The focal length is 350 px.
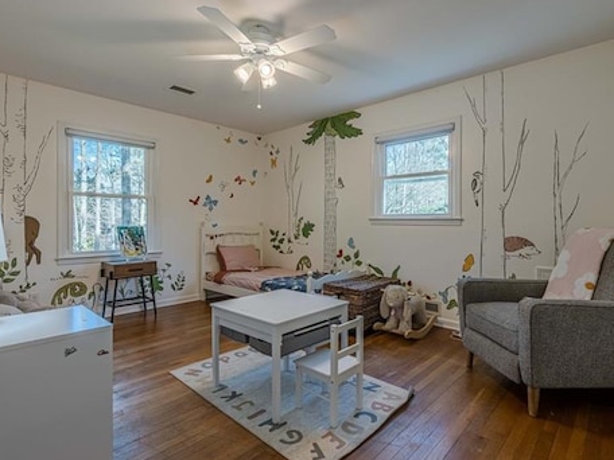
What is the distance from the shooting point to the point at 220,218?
4837 millimetres

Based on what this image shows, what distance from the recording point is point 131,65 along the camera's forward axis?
296cm

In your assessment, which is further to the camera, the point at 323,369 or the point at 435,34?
the point at 435,34

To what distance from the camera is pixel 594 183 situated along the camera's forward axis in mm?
2651

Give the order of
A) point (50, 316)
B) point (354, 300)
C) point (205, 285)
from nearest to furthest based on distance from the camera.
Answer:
1. point (50, 316)
2. point (354, 300)
3. point (205, 285)

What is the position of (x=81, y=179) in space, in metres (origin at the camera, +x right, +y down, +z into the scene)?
(-2.36, -0.53, 3.74)

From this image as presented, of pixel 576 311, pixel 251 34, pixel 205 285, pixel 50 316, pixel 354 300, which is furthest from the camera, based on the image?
pixel 205 285

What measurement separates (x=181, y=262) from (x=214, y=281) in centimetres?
49

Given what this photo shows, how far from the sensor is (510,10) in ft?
7.03

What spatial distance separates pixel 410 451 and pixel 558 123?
2697 millimetres

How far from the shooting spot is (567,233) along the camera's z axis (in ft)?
9.12

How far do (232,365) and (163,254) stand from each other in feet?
7.19

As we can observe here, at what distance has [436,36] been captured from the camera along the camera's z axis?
2.47 metres

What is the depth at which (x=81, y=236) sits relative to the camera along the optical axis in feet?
12.3

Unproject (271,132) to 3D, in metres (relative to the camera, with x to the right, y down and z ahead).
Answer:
(-0.52, -1.45, 5.21)

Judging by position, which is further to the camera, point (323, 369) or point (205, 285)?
point (205, 285)

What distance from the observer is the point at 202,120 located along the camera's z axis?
4.58m

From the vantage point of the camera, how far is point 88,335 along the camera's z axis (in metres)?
1.20

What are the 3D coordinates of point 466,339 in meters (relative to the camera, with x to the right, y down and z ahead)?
(1.12, 0.77, 2.48)

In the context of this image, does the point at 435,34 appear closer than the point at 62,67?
Yes

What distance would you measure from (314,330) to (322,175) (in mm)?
2801

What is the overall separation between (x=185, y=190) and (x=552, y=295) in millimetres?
3943

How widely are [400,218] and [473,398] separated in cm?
200
